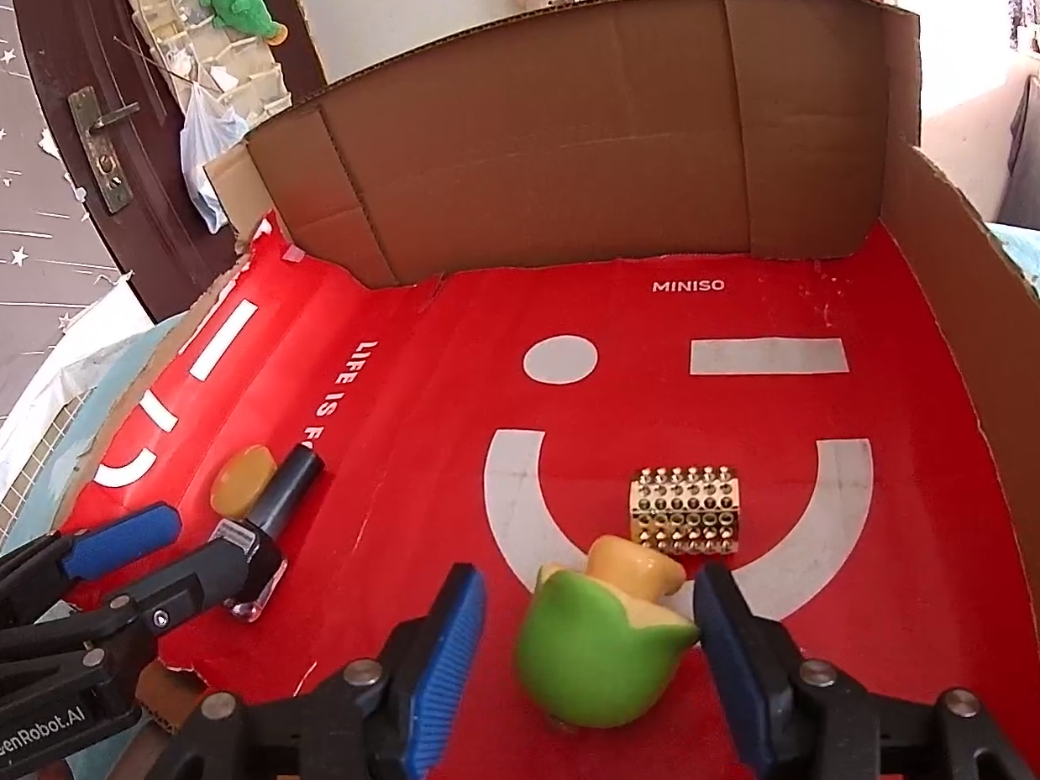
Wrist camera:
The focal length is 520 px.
the studded gold roller at <680, 511> width - 2.9 centimeters
deeper of the studded gold roller at <680, 511> and the cardboard box at <685, 121> - The cardboard box
